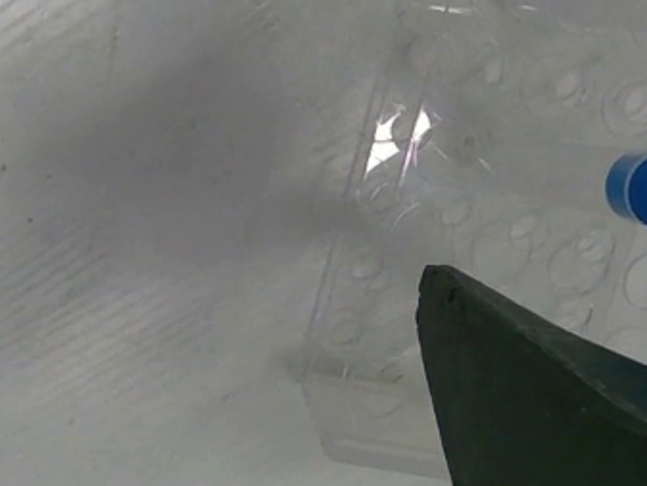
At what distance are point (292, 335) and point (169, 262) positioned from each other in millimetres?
39

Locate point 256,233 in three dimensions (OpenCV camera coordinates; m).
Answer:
(-0.018, -0.003, 0.217)

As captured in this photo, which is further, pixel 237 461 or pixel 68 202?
pixel 237 461

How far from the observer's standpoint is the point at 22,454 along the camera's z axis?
0.222 m

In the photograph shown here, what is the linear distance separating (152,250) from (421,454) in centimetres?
9.8

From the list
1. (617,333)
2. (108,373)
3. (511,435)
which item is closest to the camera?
(511,435)

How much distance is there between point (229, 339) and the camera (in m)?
0.224

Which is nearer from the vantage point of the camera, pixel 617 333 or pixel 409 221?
pixel 409 221

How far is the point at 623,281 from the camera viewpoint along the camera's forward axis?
0.243 meters

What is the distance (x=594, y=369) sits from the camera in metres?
0.100

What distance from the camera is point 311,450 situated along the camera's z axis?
240 mm

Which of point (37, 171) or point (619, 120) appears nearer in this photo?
point (37, 171)

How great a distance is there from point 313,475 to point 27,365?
0.283 ft

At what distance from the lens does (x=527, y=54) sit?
217 mm

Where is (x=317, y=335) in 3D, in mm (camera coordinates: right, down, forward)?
(-2, 25, 229)

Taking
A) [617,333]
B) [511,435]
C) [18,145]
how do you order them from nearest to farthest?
[511,435]
[18,145]
[617,333]

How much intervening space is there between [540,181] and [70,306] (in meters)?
0.128

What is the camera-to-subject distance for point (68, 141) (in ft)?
0.653

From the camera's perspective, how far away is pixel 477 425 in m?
0.123

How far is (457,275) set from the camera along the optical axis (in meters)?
0.140

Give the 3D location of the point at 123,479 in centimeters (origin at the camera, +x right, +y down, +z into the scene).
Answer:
(-5.6, 6.6, 23.1)

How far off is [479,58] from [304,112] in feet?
0.151

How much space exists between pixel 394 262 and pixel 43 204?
0.093 metres
